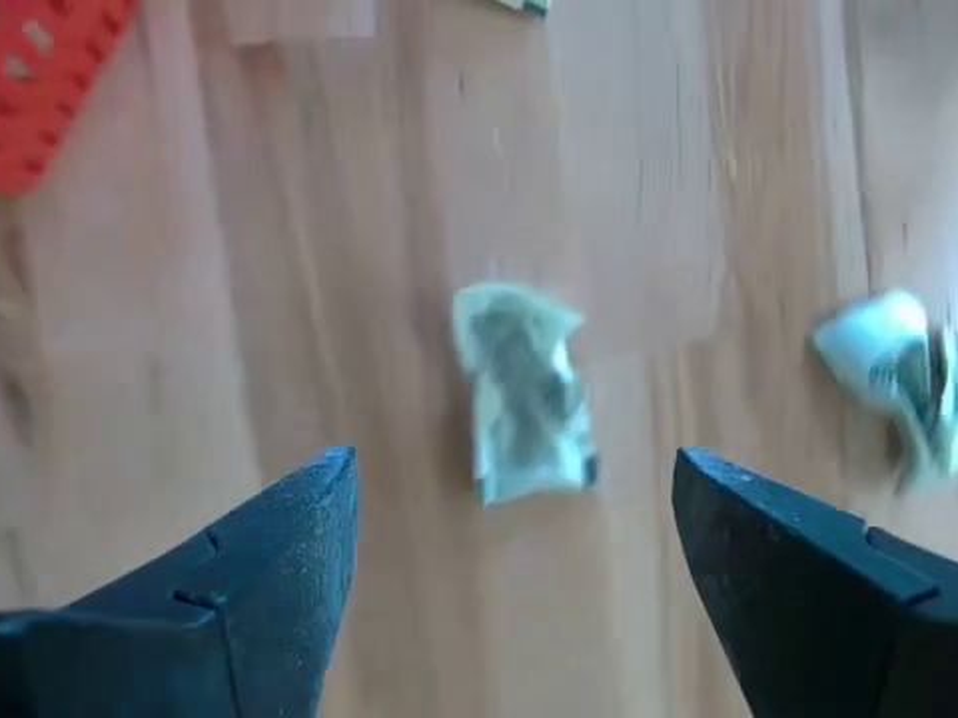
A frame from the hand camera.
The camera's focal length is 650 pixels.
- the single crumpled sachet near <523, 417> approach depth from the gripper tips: 6 cm
